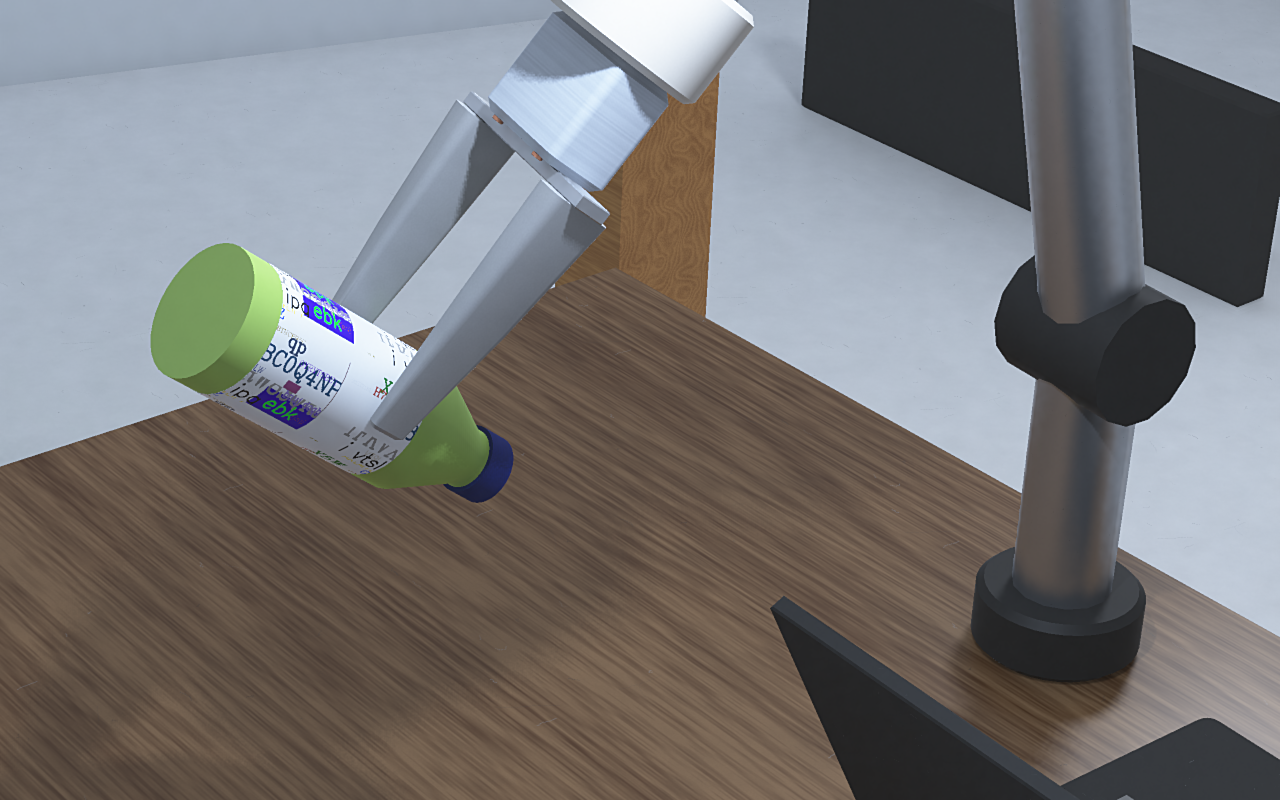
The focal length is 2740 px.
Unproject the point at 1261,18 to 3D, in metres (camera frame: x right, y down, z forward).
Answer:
(1.089, -0.669, 4.810)

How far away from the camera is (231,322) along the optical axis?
1.029 metres

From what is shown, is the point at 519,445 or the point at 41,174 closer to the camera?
the point at 519,445

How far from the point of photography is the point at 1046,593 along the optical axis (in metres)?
1.404

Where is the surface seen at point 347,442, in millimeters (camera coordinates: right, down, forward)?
(-115, 17, 1078)

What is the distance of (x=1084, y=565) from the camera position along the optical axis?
139.4 cm

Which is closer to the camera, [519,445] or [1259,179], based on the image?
[519,445]

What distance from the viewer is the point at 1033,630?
139.5 centimetres

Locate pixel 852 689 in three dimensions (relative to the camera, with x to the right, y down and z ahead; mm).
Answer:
(86, 117, 1110)

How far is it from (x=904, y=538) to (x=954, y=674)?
13.5cm

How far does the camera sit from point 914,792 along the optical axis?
1138 mm

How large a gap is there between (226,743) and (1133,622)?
462 millimetres

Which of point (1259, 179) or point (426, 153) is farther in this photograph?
point (1259, 179)

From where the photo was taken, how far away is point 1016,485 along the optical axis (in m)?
3.321

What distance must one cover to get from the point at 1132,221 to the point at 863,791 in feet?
1.010

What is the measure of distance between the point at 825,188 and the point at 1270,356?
75.4 centimetres

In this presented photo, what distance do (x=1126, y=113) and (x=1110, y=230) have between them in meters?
0.059

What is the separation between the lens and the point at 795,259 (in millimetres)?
3861

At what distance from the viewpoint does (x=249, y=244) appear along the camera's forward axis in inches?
150.92

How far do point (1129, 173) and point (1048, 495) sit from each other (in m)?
0.183

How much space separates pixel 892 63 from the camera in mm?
4171

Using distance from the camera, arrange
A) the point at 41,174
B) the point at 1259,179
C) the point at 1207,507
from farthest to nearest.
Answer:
the point at 41,174, the point at 1259,179, the point at 1207,507

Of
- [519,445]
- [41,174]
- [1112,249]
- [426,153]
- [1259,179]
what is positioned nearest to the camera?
[426,153]
